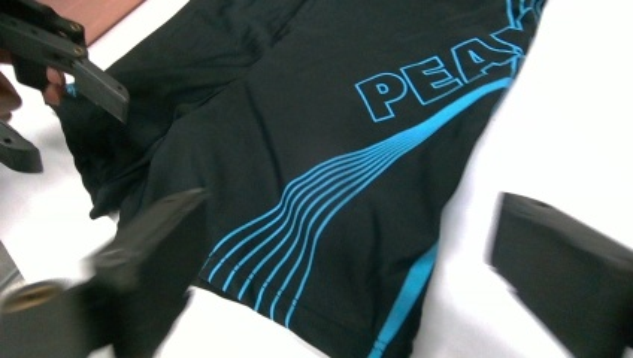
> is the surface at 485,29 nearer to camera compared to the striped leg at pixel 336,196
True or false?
false
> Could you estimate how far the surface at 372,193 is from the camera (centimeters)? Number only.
18.6
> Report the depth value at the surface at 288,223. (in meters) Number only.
0.189
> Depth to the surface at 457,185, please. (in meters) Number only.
0.170
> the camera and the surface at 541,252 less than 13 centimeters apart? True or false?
true
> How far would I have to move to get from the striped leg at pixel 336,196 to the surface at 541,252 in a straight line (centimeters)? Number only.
12.4
